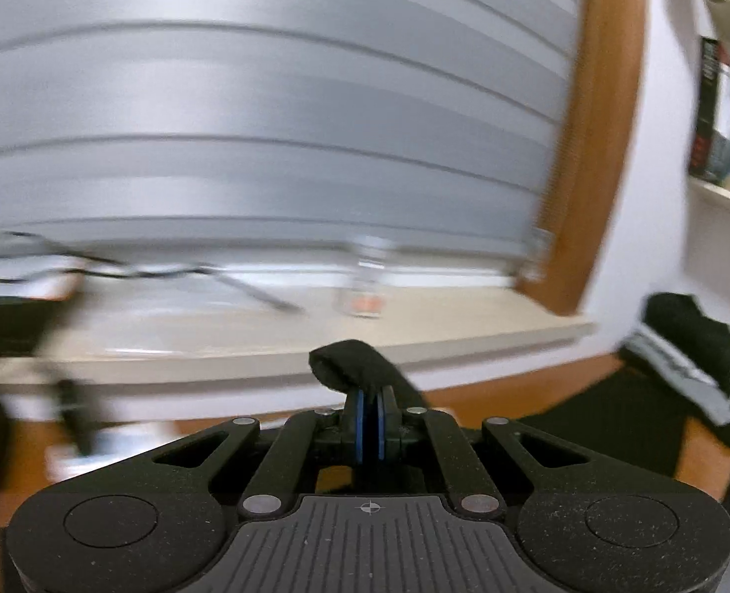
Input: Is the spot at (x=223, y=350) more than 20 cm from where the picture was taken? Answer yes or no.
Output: yes
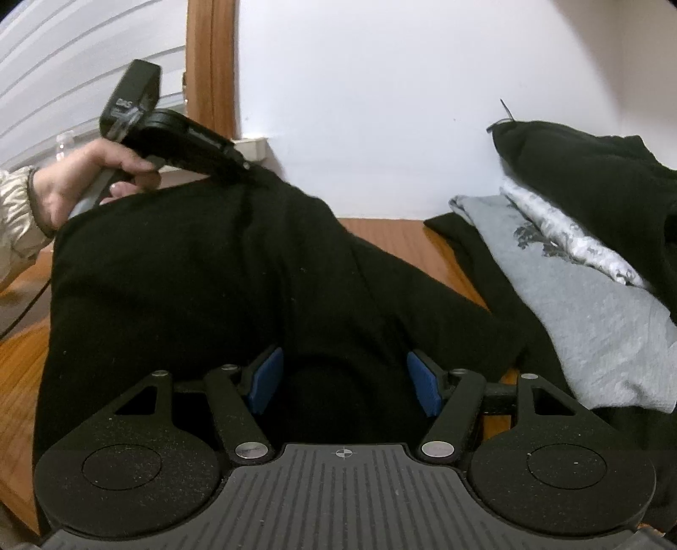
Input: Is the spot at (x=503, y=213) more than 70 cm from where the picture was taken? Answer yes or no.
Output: no
